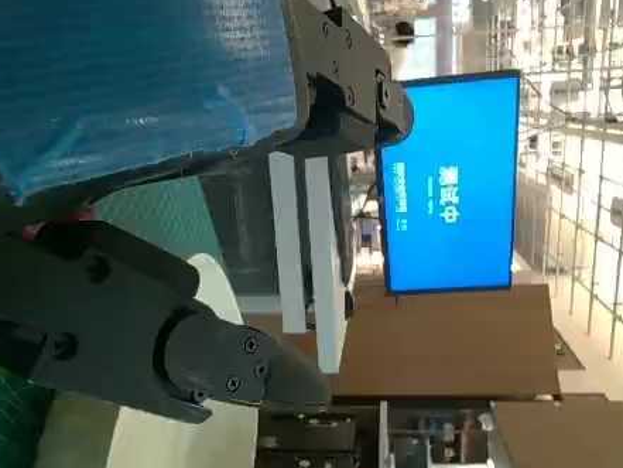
Q1. Relative to the point at (286,211), how far back does the point at (509,300) sit in feet? Just the number.
A1. 6.4

Q2. What depth would a depth sensor at the camera report for the point at (546,301) in feet? Just the number.
A2. 10.8

Q3. The point at (232,209) vs the point at (312,444): is the first one nearer the camera?
A3. Yes

Q4. Looking at this photo, is the point at (226,241) farther from the camera than the point at (618,373)?
A4. No

